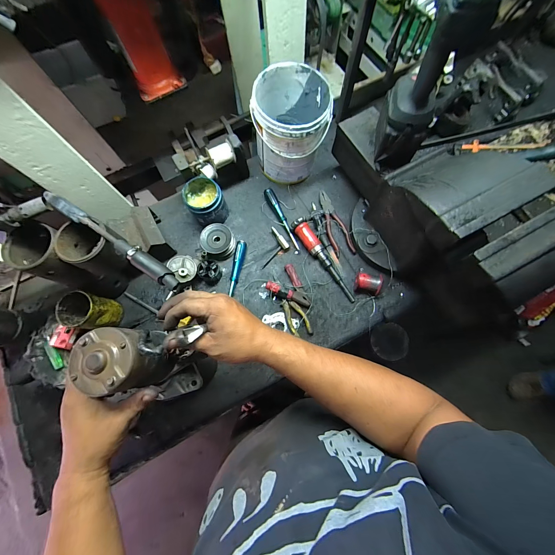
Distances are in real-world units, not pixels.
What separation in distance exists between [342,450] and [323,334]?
30.0cm

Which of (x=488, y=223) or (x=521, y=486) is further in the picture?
(x=488, y=223)

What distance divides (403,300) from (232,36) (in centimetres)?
95.3

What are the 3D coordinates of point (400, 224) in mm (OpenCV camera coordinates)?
(250, -107, 518)

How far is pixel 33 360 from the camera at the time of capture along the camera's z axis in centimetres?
60.8

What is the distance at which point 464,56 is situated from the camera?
0.820 meters

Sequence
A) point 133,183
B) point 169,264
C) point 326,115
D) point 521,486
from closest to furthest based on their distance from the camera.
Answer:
1. point 521,486
2. point 326,115
3. point 169,264
4. point 133,183

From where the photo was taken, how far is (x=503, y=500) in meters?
0.195

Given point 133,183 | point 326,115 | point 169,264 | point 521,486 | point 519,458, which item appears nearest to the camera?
point 521,486

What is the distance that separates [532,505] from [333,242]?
550mm

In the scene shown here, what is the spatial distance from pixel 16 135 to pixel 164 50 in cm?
38.8

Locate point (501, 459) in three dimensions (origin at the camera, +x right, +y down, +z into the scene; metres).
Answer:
(0.200, 0.162, 0.226)

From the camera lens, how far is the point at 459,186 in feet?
1.333

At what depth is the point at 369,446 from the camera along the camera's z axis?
350 millimetres

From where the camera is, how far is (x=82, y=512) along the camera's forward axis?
0.987 ft

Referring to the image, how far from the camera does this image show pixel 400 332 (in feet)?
4.410

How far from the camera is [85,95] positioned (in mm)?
1806

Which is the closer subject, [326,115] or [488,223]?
[488,223]

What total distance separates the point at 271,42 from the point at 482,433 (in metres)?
0.841

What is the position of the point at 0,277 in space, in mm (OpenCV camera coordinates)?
(-690, -1, 649)

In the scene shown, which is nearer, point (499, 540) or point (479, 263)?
point (499, 540)

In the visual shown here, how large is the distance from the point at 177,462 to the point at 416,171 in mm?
1610

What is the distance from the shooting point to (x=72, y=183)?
2.281 ft
